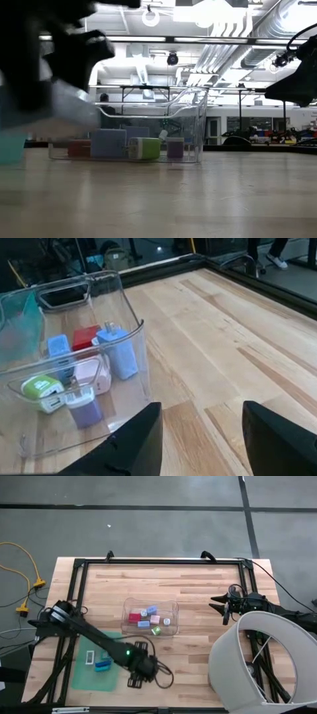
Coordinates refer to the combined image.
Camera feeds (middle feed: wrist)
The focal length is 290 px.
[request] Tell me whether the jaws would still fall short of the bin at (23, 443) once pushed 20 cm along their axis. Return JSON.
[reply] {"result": false}
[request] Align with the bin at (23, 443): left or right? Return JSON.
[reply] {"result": "left"}
